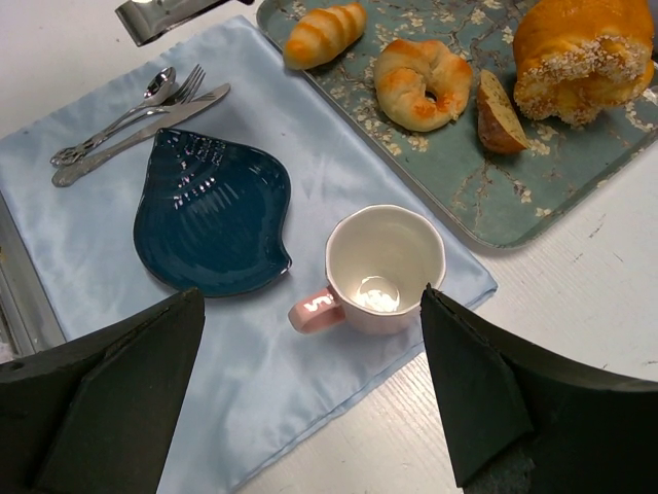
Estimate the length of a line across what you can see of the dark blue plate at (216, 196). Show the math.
Actual size ≈ 14.6 cm
Opposite edges: (140, 200), (280, 234)
Size in the image = √((280 − 140)² + (234 − 200)²) = 144 px
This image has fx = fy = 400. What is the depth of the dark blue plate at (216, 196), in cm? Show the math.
Depth = focal length × actual size ÷ size in the image = 400 × 14.6 ÷ 144 = 40.6 cm
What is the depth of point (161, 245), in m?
0.38
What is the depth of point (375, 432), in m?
0.34
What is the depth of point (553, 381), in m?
0.07
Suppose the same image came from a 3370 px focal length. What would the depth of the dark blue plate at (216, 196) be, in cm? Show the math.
Depth = focal length × actual size ÷ size in the image = 3370 × 14.6 ÷ 144 = 341.7 cm
